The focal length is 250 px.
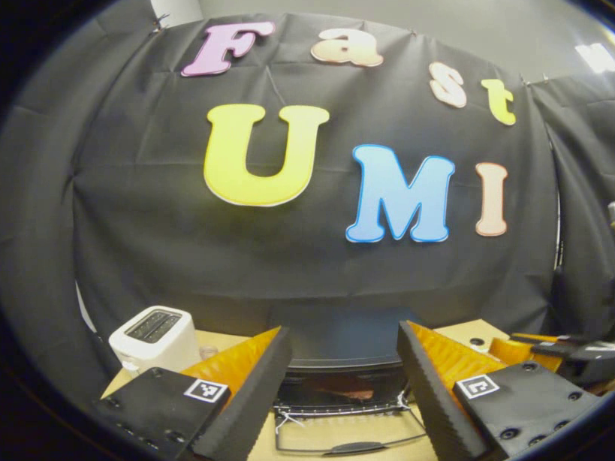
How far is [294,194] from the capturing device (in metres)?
0.618

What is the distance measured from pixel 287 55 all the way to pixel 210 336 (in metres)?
1.041

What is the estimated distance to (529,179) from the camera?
26.02 inches

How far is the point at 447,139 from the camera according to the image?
64.9cm

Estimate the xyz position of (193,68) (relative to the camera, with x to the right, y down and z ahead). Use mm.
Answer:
(-416, -606, 567)

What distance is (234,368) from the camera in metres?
0.094

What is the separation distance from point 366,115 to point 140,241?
80.9 cm

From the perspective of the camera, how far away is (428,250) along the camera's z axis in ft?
2.216

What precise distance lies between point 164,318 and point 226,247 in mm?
277

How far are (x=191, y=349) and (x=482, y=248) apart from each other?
0.962m

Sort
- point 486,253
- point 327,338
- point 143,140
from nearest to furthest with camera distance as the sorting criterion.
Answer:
point 327,338 < point 143,140 < point 486,253

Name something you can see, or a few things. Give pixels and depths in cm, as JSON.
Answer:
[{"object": "black oven", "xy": [338, 371], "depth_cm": 30.9}, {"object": "white toaster", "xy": [156, 337], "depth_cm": 37.0}]

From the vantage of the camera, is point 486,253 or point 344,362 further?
point 486,253

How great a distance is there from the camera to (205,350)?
0.560 metres

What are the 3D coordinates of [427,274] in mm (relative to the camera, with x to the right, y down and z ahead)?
(378, 163, 685)

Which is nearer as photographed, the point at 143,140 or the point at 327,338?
the point at 327,338

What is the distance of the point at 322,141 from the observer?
626 millimetres

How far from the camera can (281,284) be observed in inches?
25.88
